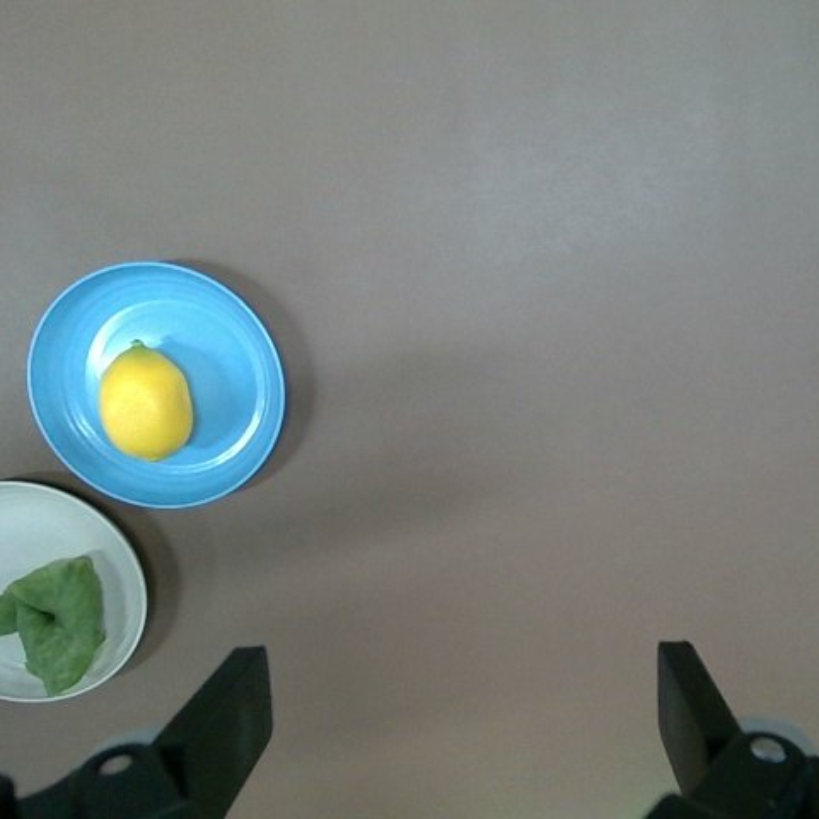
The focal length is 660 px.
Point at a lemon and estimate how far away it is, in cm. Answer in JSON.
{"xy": [147, 401], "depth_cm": 48.1}
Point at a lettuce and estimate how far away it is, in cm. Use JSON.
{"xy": [53, 616], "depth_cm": 55.1}
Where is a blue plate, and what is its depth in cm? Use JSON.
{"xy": [229, 348], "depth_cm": 53.3}
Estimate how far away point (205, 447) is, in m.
0.546
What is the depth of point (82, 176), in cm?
50.9
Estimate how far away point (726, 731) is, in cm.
11.4
